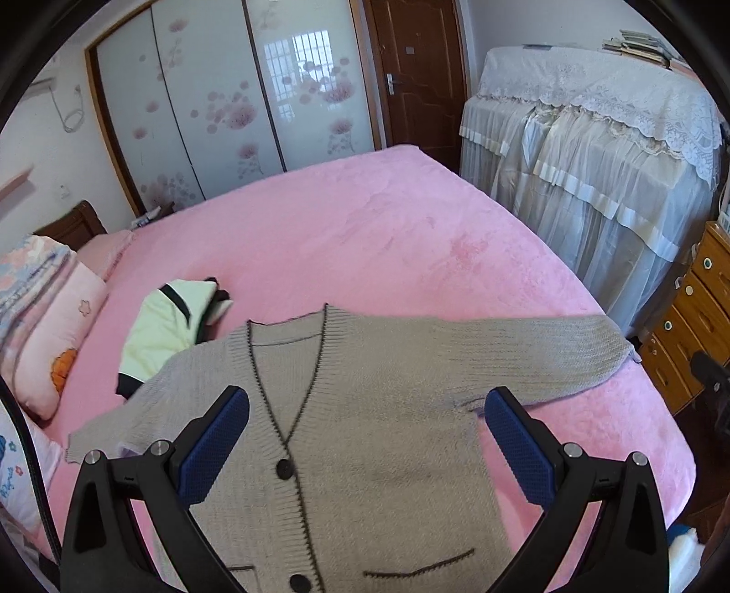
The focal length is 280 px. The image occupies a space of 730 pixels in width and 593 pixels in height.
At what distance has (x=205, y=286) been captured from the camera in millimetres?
555

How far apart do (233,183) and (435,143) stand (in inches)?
77.68

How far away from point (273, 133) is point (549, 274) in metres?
1.946

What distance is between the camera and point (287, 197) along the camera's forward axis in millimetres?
1030

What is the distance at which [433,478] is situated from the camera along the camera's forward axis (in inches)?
11.49

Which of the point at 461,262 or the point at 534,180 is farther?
the point at 534,180

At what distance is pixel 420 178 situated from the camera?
3.063 ft

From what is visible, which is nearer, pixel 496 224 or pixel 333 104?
pixel 496 224

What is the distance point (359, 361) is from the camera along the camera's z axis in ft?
1.401

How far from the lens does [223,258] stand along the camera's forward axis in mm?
770

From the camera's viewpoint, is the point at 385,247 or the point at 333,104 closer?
the point at 385,247

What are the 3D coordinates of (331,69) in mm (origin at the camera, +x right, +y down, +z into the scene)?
(-222, -1639, 1380)

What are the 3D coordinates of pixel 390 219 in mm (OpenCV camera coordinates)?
(73, -250, 749)

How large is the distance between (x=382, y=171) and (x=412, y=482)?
3.558 feet

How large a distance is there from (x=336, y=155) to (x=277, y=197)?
3.519 ft

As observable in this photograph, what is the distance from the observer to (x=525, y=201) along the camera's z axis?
107.0 cm

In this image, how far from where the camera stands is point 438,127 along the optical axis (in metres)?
2.316
